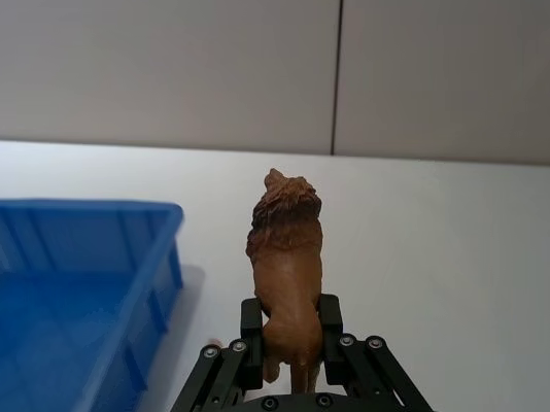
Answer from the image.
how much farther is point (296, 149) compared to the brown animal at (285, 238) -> 38.7 cm.
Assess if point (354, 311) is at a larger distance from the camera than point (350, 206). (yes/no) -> No.
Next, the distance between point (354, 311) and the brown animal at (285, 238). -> 17.7 cm.
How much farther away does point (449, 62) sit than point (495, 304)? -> 13.9 cm.
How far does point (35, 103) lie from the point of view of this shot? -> 57.3 cm.
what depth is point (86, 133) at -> 58.9 cm.
